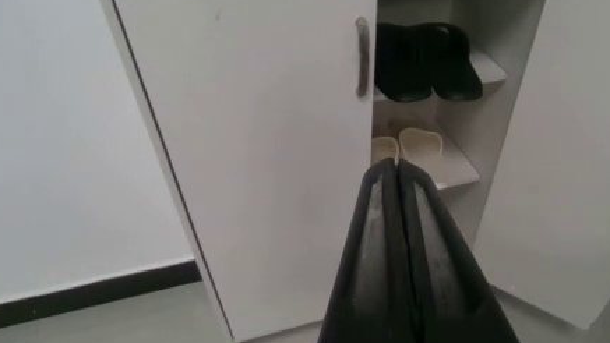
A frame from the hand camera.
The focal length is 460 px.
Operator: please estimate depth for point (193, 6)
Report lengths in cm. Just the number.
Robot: 48.1
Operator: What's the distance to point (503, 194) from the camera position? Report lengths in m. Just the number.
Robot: 0.810
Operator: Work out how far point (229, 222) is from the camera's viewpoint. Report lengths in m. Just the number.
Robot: 0.686
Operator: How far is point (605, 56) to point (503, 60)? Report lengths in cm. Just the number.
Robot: 17.7
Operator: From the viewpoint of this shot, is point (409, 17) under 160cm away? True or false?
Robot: True
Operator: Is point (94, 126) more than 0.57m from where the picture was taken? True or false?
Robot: True
